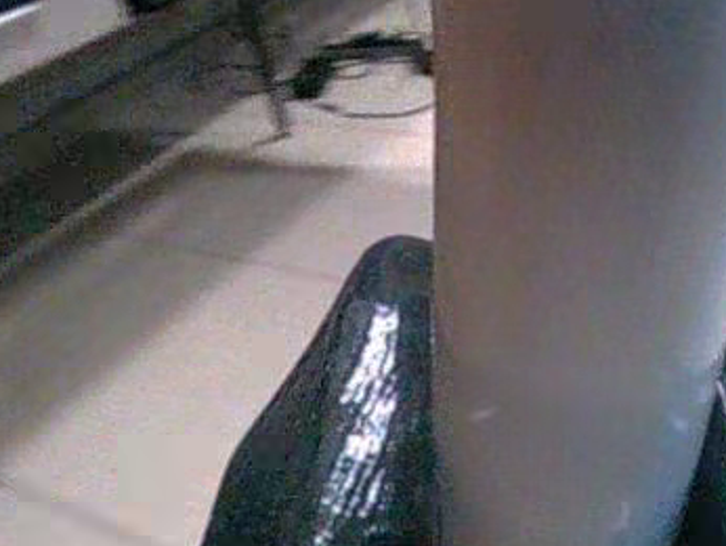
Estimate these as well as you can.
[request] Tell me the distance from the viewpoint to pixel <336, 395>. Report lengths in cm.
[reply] 6.5 cm
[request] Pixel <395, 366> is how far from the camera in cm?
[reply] 6.6 cm
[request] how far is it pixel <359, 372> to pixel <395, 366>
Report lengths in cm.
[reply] 0.3 cm
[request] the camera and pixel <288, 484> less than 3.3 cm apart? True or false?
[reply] false
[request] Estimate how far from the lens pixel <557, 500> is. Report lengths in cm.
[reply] 6.1 cm
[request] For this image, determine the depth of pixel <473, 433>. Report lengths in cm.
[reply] 6.2 cm
